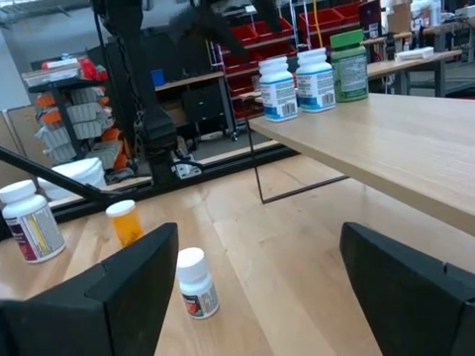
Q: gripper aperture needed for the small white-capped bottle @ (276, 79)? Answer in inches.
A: 1.8 inches
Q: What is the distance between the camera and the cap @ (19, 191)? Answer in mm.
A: 495 millimetres
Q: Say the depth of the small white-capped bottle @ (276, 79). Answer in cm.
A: 41.8 centimetres
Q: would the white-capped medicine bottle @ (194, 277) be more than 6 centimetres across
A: No
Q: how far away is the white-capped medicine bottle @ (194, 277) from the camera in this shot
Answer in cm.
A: 31.0 centimetres
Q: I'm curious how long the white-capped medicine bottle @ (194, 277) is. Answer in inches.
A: 2.9 inches
